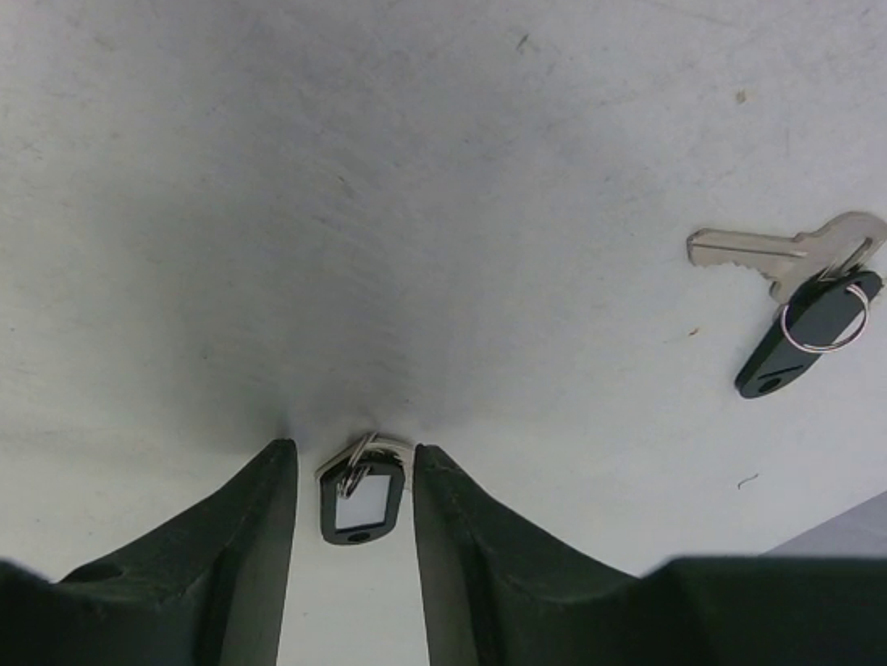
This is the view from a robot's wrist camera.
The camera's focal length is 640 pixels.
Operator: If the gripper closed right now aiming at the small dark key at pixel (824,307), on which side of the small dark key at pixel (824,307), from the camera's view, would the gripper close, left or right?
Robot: left
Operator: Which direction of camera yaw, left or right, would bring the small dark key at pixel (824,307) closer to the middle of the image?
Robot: right
